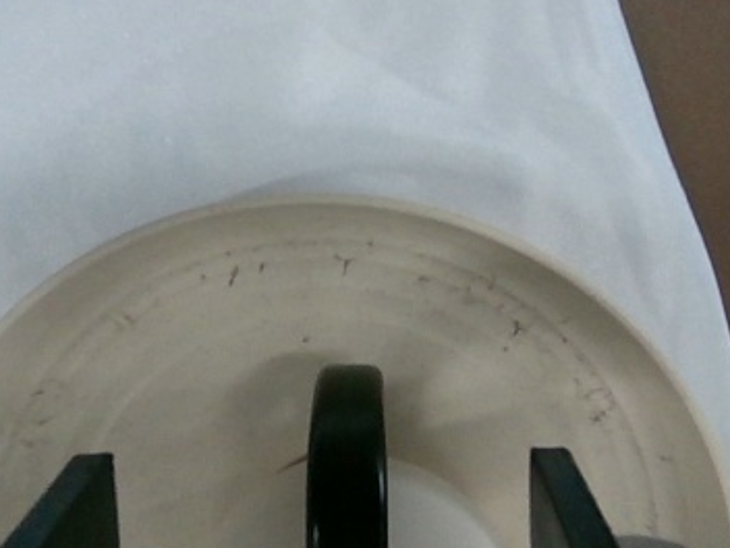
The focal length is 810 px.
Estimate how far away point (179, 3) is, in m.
0.219
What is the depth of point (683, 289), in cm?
22.9
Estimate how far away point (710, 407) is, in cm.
23.4
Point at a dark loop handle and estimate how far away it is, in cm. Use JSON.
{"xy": [345, 492], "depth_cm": 16.4}
